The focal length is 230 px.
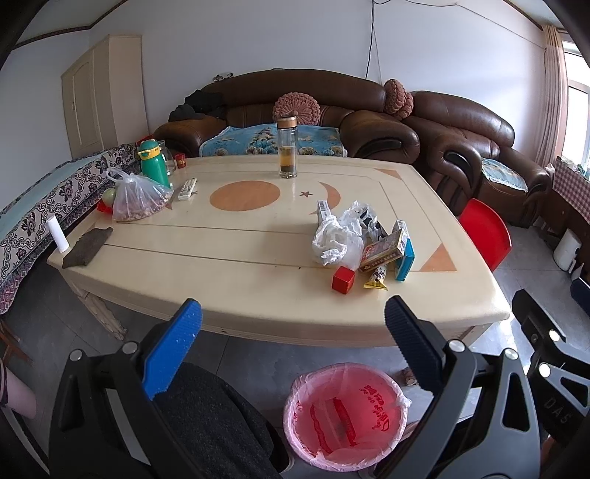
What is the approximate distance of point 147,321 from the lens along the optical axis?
2.571 ft

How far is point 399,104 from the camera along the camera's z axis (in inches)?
59.75

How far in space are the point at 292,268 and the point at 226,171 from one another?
564 millimetres

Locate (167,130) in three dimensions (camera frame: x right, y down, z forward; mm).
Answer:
(-918, -767, 1322)

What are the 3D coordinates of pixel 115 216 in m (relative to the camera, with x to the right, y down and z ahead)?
(-0.554, -0.063, 0.537)

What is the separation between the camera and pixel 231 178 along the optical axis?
750 mm

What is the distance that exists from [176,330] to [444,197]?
1.722 meters

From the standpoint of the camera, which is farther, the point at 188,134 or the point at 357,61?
the point at 357,61

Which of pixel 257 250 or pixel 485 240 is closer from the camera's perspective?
pixel 257 250

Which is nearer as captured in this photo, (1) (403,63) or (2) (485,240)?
(2) (485,240)

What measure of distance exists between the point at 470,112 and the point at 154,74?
3361mm

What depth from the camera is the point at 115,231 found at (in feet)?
1.679

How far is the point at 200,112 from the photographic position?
151.9cm

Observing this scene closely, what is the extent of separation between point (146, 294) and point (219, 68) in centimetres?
228.1

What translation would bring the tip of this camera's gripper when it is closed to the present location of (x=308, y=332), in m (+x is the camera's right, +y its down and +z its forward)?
(0.022, 0.115, 0.204)

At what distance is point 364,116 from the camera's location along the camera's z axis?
129.5cm

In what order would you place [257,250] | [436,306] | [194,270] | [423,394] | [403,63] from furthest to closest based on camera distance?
[403,63] → [423,394] → [257,250] → [194,270] → [436,306]

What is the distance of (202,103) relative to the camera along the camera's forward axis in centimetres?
153.0

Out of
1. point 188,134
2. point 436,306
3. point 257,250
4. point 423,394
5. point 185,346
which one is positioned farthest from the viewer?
point 188,134

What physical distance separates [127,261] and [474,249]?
84.6 centimetres

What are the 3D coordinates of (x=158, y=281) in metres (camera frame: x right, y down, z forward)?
(-0.266, 0.087, 0.379)

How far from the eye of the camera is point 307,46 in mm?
1521

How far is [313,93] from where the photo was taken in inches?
61.83

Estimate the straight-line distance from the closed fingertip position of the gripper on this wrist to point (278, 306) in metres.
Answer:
0.231

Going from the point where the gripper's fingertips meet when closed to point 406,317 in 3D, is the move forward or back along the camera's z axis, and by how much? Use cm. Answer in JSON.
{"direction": "back", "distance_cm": 4.2}

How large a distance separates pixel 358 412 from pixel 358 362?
21.2 cm

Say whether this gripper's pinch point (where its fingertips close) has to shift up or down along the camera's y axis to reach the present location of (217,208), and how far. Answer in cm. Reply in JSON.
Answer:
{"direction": "up", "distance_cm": 11.2}
